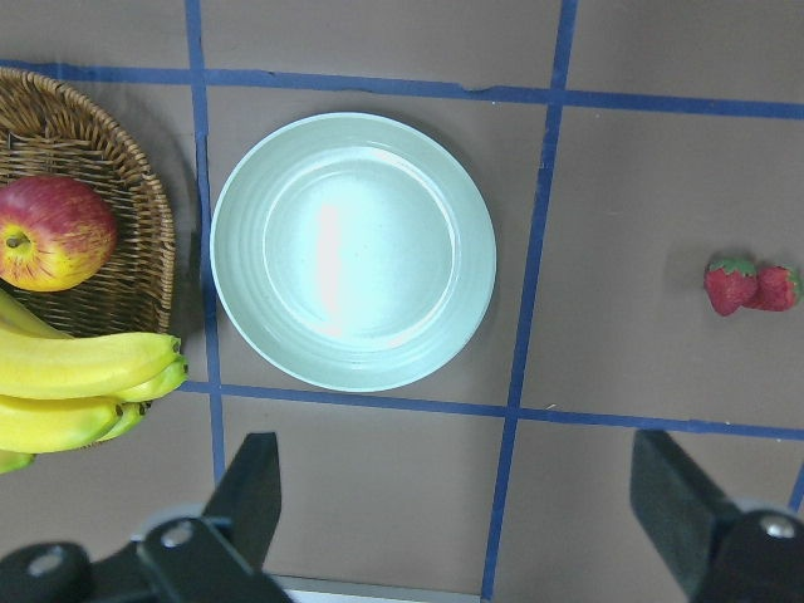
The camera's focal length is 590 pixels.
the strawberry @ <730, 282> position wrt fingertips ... 8 inches right, then 0 inches up, then 10 inches forward
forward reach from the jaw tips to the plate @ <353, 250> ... 11 inches
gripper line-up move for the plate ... 2 inches left, then 1 inch up
